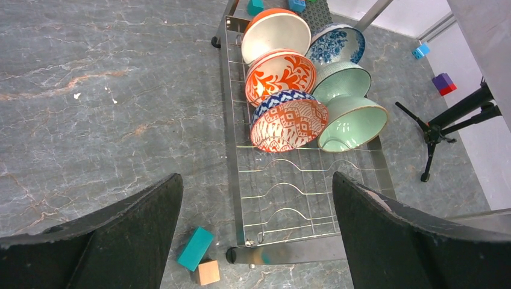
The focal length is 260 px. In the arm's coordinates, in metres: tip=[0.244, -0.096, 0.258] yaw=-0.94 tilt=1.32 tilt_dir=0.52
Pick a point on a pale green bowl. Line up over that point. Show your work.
Pale green bowl: at (348, 111)
Where the gripper would land: (186, 226)
Gap right in the picture ≈ 0.194 m
Gap up in the picture ≈ 0.154 m
Picture right, in the arm's axes = (cos(yaw), sin(yaw)) = (cos(-0.94), sin(-0.94)) = (0.590, -0.808)
Picture up, in the arm's axes = (-sin(yaw), cos(yaw)) = (0.808, 0.590)
Move = gap right · picture right + gap up · picture up = 0.194 · (0.590, -0.808) + 0.154 · (0.808, 0.590) = (0.239, -0.066) m
Goal = tip + move = (0.244, -0.096) + (0.239, -0.066) = (0.483, -0.162) m
Length of the move = √(0.239² + (-0.066)²) = 0.248 m
Lined up before moving (within 0.02 m)? 0.248 ≥ 0.02, so no
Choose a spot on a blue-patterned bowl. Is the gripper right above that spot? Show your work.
Blue-patterned bowl: at (290, 117)
Where the gripper would land: (186, 226)
Gap right in the picture ≈ 0.133 m
Gap up in the picture ≈ 0.163 m
Picture right, in the arm's axes = (cos(yaw), sin(yaw)) = (cos(-0.94), sin(-0.94)) = (0.590, -0.808)
Picture up, in the arm's axes = (-sin(yaw), cos(yaw)) = (0.808, 0.590)
Move = gap right · picture right + gap up · picture up = 0.133 · (0.590, -0.808) + 0.163 · (0.808, 0.590) = (0.210, -0.011) m
Goal = tip + move = (0.244, -0.096) + (0.210, -0.011) = (0.454, -0.107) m
Length of the move = √(0.210² + (-0.011)²) = 0.210 m
Lined up (within 0.02 m)? 0.210 ≥ 0.02, so no
